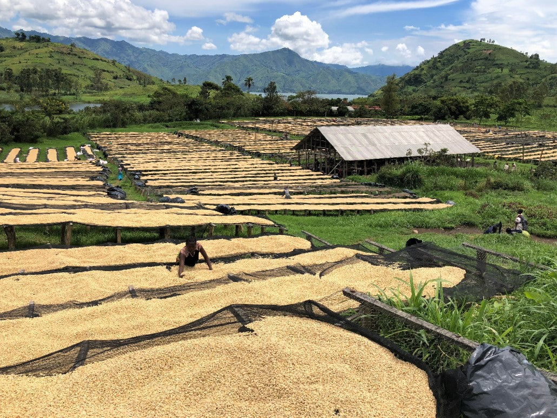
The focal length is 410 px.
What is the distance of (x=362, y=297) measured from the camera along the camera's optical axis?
18.0 feet

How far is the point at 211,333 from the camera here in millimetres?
5011

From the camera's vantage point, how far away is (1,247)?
10.8m

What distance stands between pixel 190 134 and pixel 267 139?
10.8 metres

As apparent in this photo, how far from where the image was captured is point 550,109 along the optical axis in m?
75.5

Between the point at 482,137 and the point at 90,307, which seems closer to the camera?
the point at 90,307

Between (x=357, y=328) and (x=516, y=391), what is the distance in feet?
6.30

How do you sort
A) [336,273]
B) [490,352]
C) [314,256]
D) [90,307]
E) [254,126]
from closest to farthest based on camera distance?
[490,352] < [90,307] < [336,273] < [314,256] < [254,126]

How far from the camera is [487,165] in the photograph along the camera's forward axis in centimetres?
3411

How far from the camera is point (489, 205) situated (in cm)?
1879

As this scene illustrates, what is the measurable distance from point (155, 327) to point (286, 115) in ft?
251

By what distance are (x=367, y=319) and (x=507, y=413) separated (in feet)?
7.32

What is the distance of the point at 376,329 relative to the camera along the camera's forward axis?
5.50 m

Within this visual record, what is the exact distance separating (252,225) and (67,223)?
5.34 meters

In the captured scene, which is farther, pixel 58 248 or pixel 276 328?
pixel 58 248

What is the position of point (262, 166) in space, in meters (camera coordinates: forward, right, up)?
(30.69, -1.21, 3.23)

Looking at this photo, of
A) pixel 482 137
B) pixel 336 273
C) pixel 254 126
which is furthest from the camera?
pixel 254 126

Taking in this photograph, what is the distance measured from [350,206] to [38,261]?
13.2 metres

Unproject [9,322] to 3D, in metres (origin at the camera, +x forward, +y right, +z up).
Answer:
(5.56, -3.69, -1.56)

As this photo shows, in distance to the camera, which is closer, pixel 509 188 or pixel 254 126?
pixel 509 188

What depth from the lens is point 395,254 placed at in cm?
878

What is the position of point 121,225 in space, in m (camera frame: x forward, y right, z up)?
(10.88, -4.22, -0.43)

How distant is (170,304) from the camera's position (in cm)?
623
